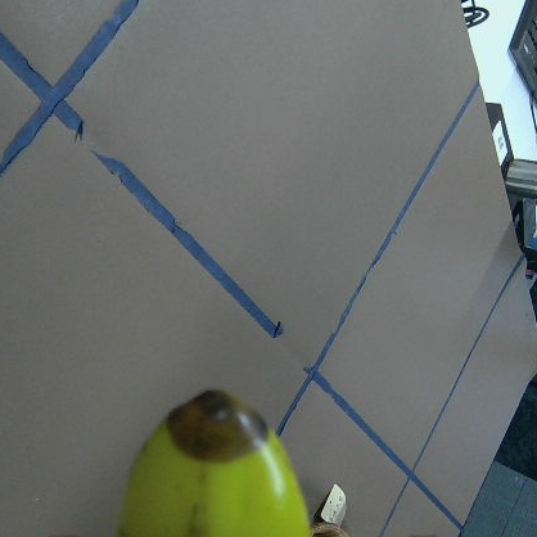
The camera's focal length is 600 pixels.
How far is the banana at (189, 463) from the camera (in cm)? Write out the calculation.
Actual size: about 2.9 cm
Opposite edges: (134, 463), (289, 463)
Size in pixels = 289 - 134 = 155 px
Depth = focal length * actual size / size in pixels = 600 * 2.9 / 155 = 11.2 cm
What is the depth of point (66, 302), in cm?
36.4
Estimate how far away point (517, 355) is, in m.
1.116
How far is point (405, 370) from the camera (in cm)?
75.9
